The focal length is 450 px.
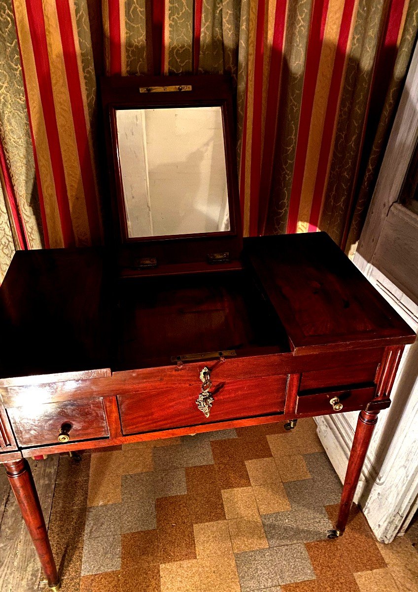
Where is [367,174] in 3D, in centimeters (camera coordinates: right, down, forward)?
(55, -42, 157)

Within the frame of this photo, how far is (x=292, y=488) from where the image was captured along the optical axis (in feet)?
5.90

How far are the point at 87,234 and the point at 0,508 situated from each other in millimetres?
1099

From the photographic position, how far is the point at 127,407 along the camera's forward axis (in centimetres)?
113

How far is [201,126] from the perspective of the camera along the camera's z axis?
1.35m

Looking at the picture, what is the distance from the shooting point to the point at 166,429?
120 centimetres

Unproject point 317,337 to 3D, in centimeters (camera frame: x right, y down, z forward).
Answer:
(27, 10, 112)

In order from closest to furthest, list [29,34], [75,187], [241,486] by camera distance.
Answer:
[29,34]
[75,187]
[241,486]

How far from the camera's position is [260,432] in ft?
6.64

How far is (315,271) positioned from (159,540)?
110cm

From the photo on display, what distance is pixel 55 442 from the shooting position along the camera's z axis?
1.16 metres

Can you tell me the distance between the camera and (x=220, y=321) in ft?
4.03

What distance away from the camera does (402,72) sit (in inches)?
54.9

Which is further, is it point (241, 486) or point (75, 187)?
point (241, 486)

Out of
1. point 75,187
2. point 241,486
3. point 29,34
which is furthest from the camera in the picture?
point 241,486

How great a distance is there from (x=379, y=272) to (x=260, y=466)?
933 mm

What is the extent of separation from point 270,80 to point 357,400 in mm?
1018

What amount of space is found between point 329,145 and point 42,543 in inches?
61.4

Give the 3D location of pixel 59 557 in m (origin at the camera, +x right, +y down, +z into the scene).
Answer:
(-0.52, 0.90, 1.56)

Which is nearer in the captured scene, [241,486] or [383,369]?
[383,369]

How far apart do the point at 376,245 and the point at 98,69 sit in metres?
1.07

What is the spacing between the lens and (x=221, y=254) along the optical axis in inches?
56.2

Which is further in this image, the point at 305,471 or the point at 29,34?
the point at 305,471
